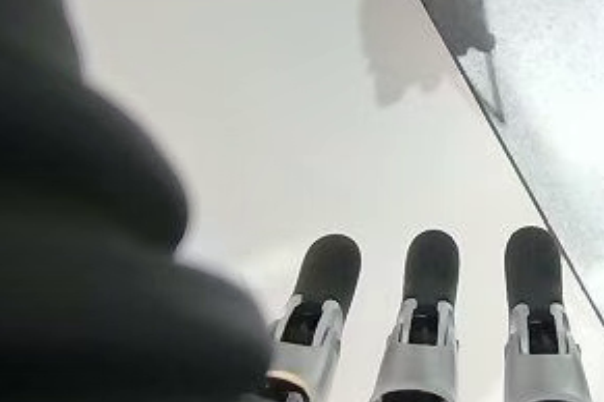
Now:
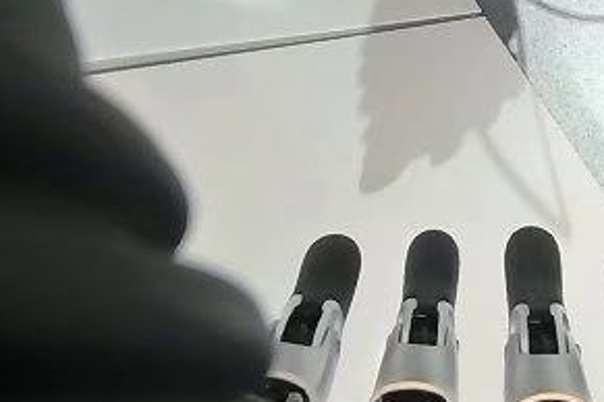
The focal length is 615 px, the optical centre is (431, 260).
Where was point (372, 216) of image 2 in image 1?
[228, 114]
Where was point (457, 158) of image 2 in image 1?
[341, 82]
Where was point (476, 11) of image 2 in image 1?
out of view
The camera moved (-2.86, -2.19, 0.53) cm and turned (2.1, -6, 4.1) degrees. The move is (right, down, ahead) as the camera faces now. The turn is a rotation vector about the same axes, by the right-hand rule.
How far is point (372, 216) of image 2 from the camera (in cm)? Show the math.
In image 1: (228, 114)
Lens distortion: small
With the camera's turn undone = (228, 114) rotated by (-2.1, 6, -4.1) degrees = (290, 154)
Parallax in x = 290 - 372 = -82 px
Pixels from centre = 290 - 431 = -141 px
Depth = (focal length * move right - pixels from centre * move ahead) / parallax = (615 * (-2.86) - (-141) * 0.53) / (-82) = (-1758.9 - (-74.73)) / (-82) = -1684.17 / (-82) = 20.5 cm
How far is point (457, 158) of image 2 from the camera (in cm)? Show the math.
In image 1: (341, 82)
Lens distortion: small
With the camera's turn undone = (341, 82) rotated by (-2.1, 6, -4.1) degrees = (395, 112)
Parallax in x = 395 - 457 = -62 px
Pixels from centre = 395 - 431 = -36 px
Depth = (focal length * move right - pixels from centre * move ahead) / parallax = (615 * (-2.86) - (-36) * 0.53) / (-62) = (-1758.9 - (-19.08)) / (-62) = -1739.82 / (-62) = 28.1 cm
